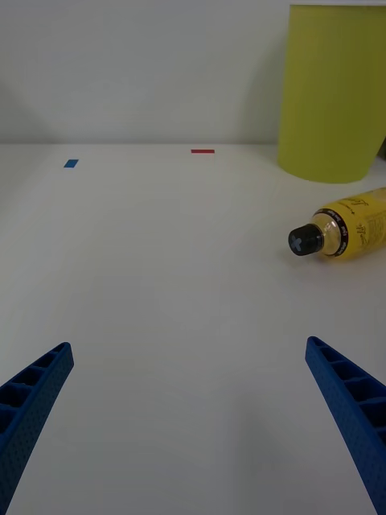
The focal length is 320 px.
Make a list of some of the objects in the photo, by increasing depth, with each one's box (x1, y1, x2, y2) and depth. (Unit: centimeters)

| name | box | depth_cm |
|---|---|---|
| yellow bottle | [289, 187, 386, 259] | 32.3 |
| yellow-green bin | [278, 5, 386, 183] | 44.8 |

